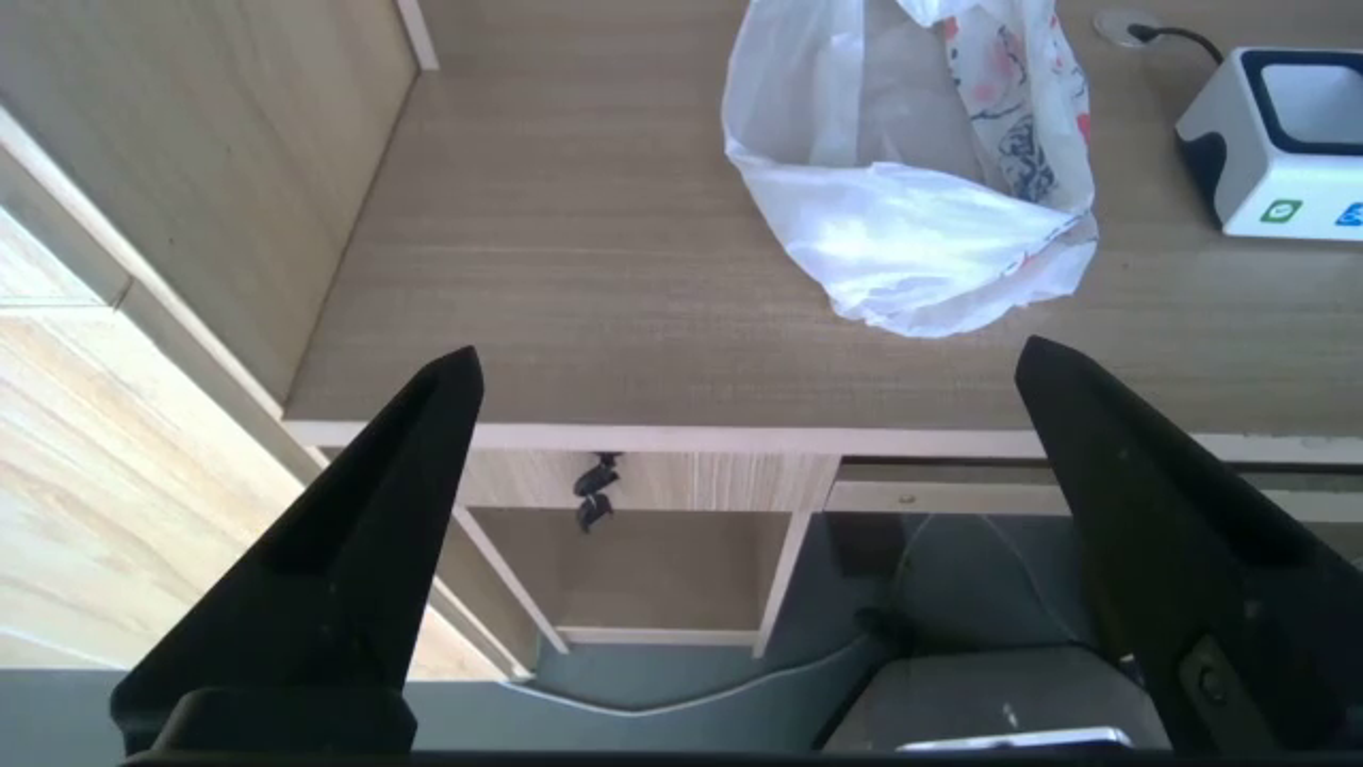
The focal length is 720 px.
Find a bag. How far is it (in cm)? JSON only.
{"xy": [916, 148], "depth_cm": 51.3}
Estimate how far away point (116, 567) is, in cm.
56.7
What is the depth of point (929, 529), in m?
1.115
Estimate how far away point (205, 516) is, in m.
0.480
